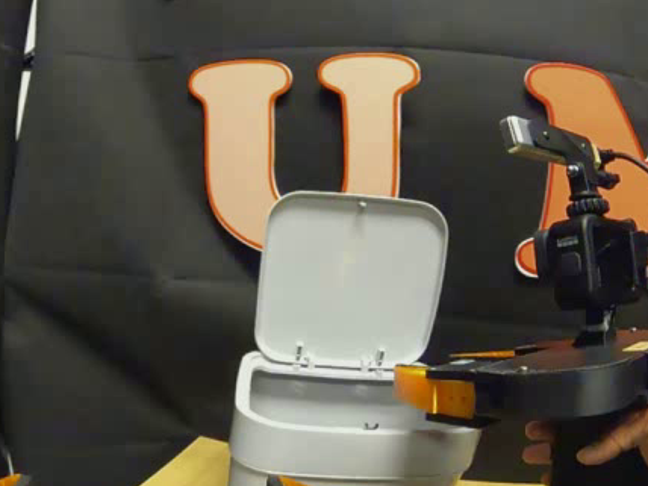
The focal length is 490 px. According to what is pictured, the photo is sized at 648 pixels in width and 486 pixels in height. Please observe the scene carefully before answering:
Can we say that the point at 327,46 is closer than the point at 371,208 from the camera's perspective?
No

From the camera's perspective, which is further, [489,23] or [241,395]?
[489,23]

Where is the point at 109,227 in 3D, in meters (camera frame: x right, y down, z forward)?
(-0.336, -0.029, 0.709)

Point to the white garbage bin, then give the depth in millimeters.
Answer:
(339, 464), 355 millimeters

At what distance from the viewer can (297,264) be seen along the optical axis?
0.53 meters

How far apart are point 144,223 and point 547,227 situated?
60.3cm

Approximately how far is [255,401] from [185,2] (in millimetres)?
694

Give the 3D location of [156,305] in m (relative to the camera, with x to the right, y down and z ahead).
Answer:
(-0.261, 0.112, 0.723)

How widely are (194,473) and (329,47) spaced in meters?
0.76

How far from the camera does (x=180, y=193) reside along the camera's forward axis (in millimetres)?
717

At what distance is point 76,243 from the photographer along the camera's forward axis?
0.70 metres

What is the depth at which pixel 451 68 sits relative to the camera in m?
0.64

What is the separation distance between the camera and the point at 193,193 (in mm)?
719

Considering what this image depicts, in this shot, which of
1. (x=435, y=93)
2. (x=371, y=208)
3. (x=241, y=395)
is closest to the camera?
(x=241, y=395)

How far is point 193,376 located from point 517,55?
2.484 feet

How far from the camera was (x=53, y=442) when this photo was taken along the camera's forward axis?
70.9cm

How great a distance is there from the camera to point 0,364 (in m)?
0.67

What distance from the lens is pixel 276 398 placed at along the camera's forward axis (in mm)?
542
